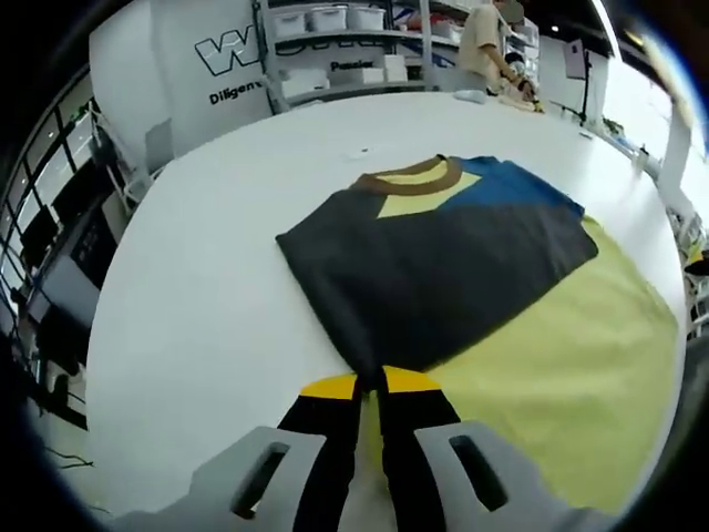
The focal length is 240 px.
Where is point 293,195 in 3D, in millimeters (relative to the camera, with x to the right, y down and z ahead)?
(-78, -82, 257)

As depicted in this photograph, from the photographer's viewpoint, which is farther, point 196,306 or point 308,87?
point 308,87

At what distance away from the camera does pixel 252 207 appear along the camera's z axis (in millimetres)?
252

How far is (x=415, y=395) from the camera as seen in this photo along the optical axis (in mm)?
78

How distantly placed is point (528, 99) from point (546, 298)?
2140 millimetres

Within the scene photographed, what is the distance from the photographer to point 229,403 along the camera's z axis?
4.43 inches

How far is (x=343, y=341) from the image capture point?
133 mm

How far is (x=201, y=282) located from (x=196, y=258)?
3.9cm

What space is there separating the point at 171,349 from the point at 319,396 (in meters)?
0.15

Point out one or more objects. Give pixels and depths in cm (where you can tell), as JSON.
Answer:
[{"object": "lettered white panel", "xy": [212, 68]}, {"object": "person", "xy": [487, 44]}, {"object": "yellow-green template sheet", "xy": [565, 355]}, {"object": "dark grey T-shirt", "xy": [431, 261], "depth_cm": 16.4}]

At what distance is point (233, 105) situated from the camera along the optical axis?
161.7 cm

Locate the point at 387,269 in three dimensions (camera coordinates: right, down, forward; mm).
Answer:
(19, 3, 162)

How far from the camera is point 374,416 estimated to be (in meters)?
0.10

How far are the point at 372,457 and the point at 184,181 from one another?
0.56 m

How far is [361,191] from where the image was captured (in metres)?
0.24

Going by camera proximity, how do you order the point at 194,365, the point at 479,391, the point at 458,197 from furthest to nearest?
the point at 458,197
the point at 194,365
the point at 479,391

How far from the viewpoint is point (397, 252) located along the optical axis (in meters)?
0.17

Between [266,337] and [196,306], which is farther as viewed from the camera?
[196,306]
